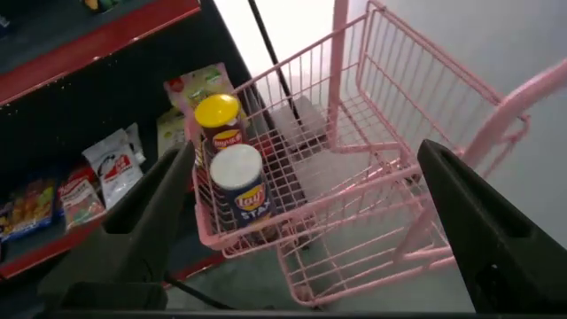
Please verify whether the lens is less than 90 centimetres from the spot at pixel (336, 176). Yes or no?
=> No.
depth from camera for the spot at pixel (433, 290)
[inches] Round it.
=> 37 inches.
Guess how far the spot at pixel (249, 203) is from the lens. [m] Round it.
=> 0.39 metres.
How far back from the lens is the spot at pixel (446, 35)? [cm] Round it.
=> 152 centimetres.
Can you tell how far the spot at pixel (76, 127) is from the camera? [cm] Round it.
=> 90 centimetres.
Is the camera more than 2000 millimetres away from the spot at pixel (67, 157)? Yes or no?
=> No.
